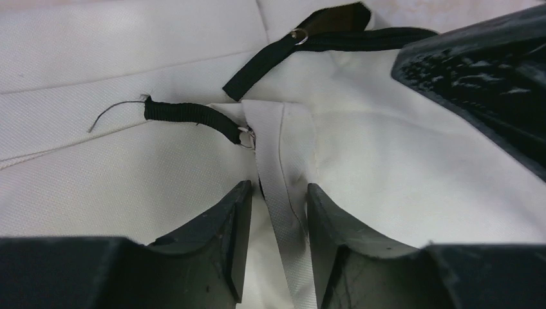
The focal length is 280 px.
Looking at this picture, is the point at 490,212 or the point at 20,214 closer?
the point at 20,214

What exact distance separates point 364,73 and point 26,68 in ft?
0.617

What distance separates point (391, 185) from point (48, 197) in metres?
0.185

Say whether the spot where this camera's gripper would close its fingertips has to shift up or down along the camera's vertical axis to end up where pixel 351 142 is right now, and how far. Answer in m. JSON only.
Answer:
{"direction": "up", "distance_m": 0.026}

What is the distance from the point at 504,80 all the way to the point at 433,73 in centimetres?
1.9

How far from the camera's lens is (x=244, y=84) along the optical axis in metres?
0.150

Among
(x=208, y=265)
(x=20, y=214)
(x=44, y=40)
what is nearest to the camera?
(x=208, y=265)

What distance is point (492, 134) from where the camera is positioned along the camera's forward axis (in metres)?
0.091

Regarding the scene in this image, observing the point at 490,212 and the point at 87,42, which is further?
the point at 490,212

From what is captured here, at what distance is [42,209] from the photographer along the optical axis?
0.419 feet

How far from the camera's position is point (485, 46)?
2.92 inches

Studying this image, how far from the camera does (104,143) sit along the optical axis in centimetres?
13.9

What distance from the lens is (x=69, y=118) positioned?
13.9 cm

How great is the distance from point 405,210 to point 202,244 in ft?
0.497

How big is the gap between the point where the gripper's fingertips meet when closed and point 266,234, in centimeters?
2.7

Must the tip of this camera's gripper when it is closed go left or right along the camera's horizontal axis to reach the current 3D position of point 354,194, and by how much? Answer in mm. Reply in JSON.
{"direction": "right", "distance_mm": 47}

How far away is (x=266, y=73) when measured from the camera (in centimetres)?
15.4

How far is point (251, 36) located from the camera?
0.551 ft

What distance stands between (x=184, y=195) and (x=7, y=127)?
0.091m

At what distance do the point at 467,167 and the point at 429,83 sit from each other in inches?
5.21

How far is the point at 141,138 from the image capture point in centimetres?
14.3

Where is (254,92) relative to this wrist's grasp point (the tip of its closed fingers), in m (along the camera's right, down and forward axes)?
(-0.013, -0.054, 0.006)

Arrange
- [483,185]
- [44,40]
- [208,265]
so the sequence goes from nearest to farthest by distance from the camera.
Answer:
[208,265] → [44,40] → [483,185]

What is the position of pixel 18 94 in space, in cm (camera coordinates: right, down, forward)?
(-13.2, -3.0, 14.1)

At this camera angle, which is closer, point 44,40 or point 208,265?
point 208,265

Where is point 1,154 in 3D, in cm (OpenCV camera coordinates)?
(-13.1, 0.0, 13.0)

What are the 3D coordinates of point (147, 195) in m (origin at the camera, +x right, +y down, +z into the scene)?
(-0.067, 0.021, 0.141)
